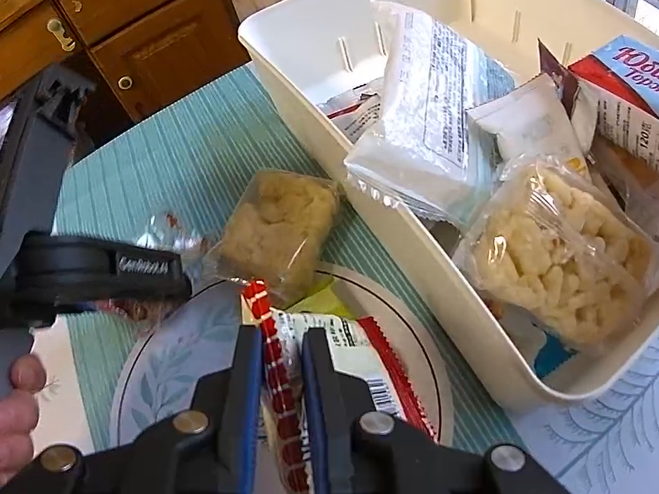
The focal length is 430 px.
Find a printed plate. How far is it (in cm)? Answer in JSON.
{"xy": [165, 374], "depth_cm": 25.4}
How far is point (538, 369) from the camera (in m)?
0.18
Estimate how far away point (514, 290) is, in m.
0.15
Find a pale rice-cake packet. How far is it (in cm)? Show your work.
Location: (274, 217)
Endpoints: (233, 211), (322, 249)
Size in pixels = √((322 − 233)² + (249 − 211)²) = 97 px
Real size ≈ 6.1 cm
Depth = focal length × real size / size in pixels = 430 × 6.1 / 97 = 27.0 cm
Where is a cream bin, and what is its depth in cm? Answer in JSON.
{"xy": [313, 29], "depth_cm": 31.9}
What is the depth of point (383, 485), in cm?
6.1
